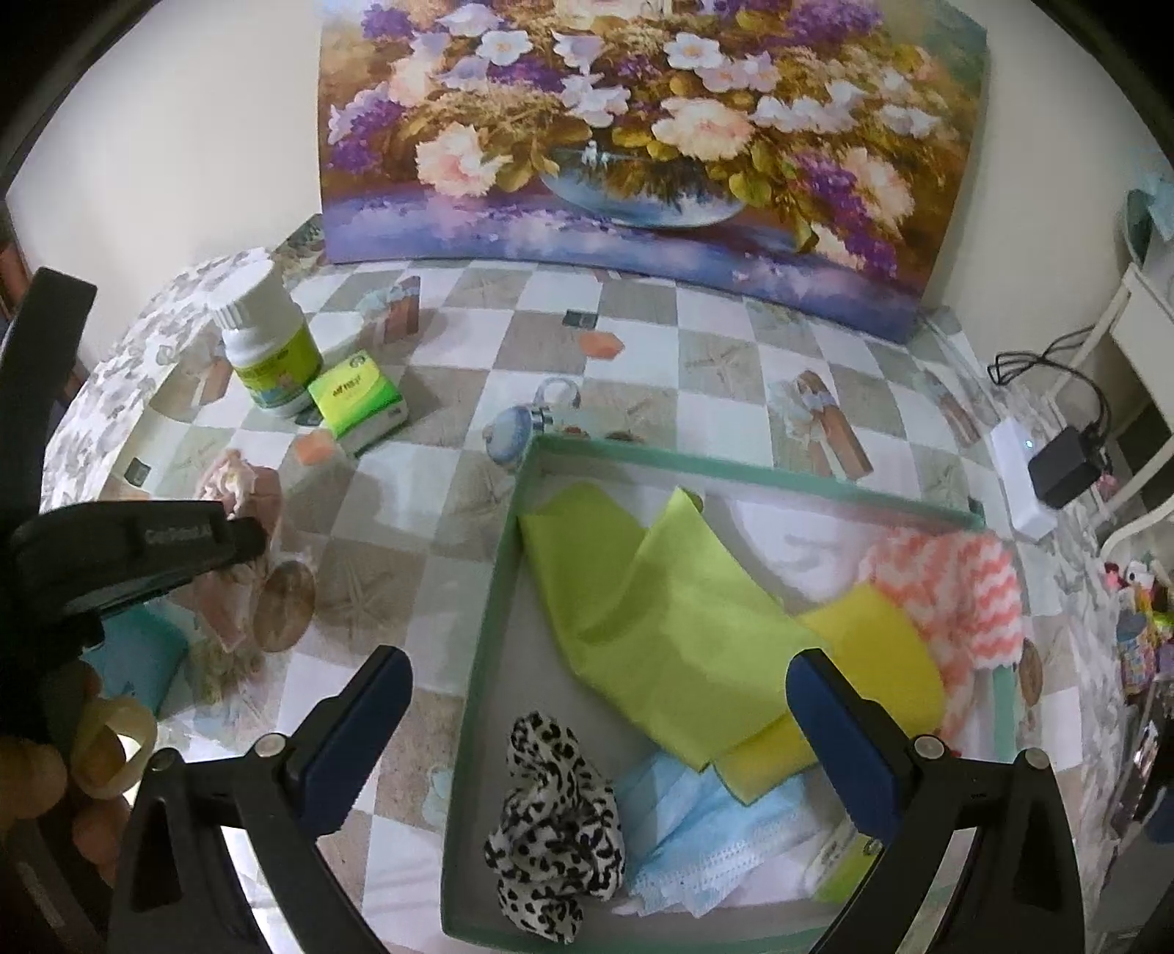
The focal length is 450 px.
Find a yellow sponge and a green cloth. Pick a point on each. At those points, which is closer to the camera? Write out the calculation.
Yellow sponge: pixel (874, 643), depth ≈ 15.1 cm
Green cloth: pixel (658, 617), depth ≈ 18.8 cm
Compare the depths: 15.1 < 18.8
Closer: yellow sponge
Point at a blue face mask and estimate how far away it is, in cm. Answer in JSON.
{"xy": [690, 839], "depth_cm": 14.4}
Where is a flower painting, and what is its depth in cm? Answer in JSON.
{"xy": [780, 150], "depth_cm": 24.9}
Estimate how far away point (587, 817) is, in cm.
13.2
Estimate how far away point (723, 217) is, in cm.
30.4
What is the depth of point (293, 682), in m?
0.18
